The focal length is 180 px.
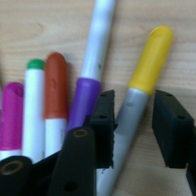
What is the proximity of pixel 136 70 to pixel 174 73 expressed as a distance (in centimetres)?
2.9

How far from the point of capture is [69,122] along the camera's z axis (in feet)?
0.379

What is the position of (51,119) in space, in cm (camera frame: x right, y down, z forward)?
(-3.0, 1.4, 11.8)

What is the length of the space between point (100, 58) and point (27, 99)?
0.057 metres

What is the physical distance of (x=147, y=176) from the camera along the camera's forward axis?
0.111 metres

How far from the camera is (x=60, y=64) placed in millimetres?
126

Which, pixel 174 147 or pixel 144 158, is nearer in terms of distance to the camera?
pixel 174 147

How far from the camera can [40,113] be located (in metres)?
0.123

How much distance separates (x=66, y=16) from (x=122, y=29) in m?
0.048

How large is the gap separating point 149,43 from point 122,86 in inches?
1.35

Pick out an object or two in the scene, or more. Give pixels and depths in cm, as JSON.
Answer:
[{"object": "purple-capped marker", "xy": [88, 77], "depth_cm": 11.6}, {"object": "yellow-capped marker", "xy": [138, 93], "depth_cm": 10.8}]

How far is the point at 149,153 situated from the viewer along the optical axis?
0.113 metres

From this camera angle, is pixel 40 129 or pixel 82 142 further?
pixel 40 129

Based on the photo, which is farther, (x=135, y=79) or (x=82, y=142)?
(x=135, y=79)

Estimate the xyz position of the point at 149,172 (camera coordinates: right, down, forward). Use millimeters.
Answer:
(33, 48, 111)

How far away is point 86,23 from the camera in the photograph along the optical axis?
141 millimetres

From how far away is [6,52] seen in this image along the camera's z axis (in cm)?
15.5

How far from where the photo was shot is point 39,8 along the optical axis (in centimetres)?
15.4
